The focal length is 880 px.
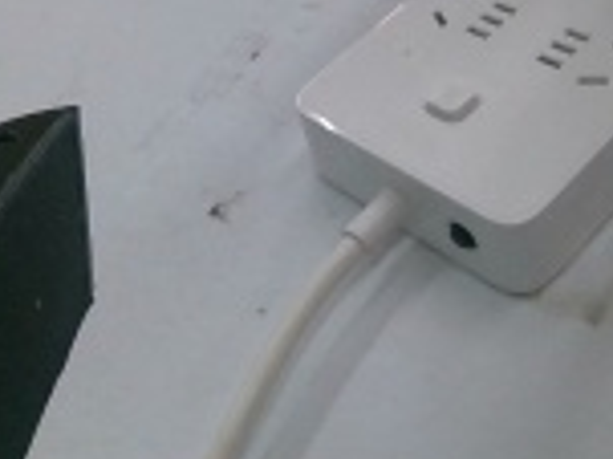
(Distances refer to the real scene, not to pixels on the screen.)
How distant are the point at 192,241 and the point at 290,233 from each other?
0.032 metres

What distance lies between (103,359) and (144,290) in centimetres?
2.5

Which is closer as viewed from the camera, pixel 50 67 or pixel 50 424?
pixel 50 424

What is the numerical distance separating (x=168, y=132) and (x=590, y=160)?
0.153 metres

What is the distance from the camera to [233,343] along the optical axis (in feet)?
0.819

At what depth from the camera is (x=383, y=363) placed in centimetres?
23.3

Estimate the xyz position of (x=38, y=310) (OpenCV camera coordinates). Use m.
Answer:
(-0.028, 0.008, 0.092)

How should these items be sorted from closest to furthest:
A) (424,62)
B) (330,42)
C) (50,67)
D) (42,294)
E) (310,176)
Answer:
(42,294), (424,62), (310,176), (330,42), (50,67)

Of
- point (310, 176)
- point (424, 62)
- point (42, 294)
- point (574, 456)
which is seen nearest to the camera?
point (42, 294)

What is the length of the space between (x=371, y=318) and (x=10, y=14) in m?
0.249

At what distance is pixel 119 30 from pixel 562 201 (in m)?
0.216

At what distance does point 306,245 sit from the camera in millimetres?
265

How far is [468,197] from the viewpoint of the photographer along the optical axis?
0.727 ft

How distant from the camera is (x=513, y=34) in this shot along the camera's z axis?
25.6cm

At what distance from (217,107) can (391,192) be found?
9.6cm

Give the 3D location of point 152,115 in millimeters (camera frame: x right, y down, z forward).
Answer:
(-57, -42, 321)

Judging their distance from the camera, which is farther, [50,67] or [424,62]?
[50,67]

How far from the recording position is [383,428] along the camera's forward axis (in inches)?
8.75

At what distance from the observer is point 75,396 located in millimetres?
252

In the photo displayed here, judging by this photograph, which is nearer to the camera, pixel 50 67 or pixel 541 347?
pixel 541 347

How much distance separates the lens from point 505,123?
23.4cm

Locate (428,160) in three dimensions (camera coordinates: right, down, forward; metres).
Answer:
(0.032, -0.018, 0.233)

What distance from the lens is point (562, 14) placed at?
255 millimetres
